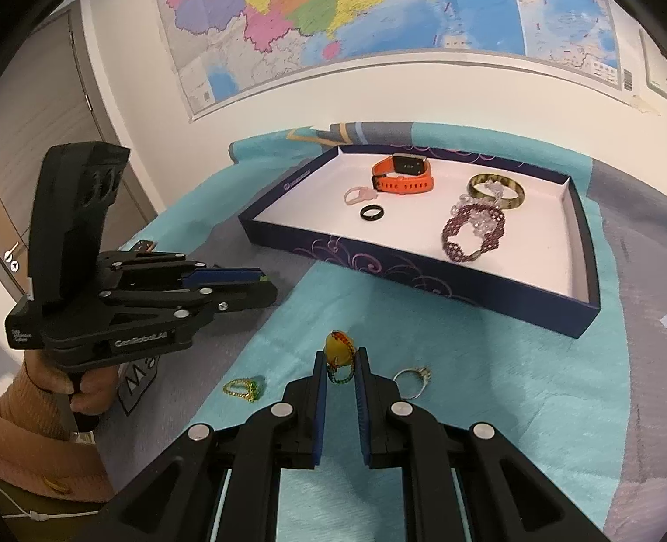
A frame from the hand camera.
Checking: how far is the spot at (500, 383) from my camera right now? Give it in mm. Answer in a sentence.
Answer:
The z-distance from the camera to the spot at (500, 383) is 113 millimeters.
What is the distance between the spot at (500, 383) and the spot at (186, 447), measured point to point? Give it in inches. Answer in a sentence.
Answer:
Going straight from the spot at (500, 383) to the spot at (186, 447) covers 5.6 inches.
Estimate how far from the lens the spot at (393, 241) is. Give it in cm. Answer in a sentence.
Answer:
Looking through the camera, the spot at (393, 241) is about 21.2 centimeters away.
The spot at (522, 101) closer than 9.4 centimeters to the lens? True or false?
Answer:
false
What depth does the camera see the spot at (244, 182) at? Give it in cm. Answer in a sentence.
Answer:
Measured from the camera, the spot at (244, 182) is 41.6 centimeters away.
